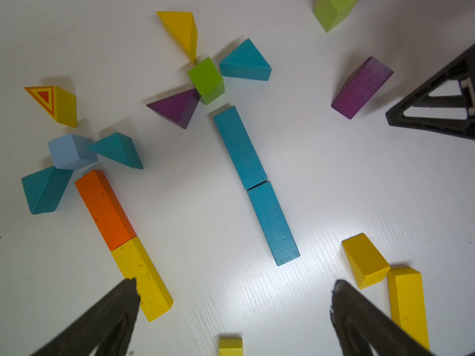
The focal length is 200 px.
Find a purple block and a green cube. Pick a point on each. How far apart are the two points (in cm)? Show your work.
Purple block: pixel (372, 73), depth ≈ 21.3 cm
Green cube: pixel (204, 74), depth ≈ 21.7 cm
Offset in the image plane ≈ 18.1 cm
Depth offset = 21.7 - 21.3 = 0.4 cm
Distance = √(offset in the image plane² + depth offset²) = √(18.1² + 0.4²) = 18.1 cm
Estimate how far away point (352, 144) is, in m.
0.243
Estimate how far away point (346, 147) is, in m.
0.243
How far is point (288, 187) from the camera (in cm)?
24.4
